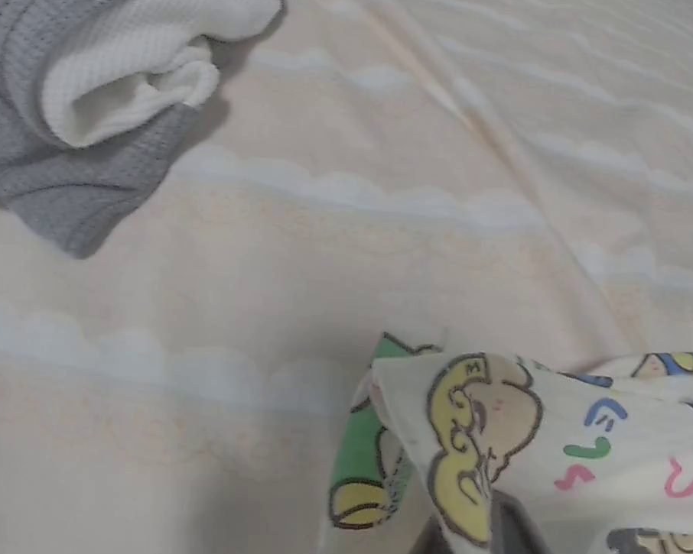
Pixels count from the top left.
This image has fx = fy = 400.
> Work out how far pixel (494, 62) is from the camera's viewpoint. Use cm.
21.2 centimeters.
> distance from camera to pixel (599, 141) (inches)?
7.2 inches.
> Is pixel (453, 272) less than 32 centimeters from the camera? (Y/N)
Y.
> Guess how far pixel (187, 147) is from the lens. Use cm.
15.7 centimeters.
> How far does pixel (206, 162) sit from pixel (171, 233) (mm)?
33 millimeters.
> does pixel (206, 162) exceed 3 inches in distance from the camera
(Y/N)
Y.
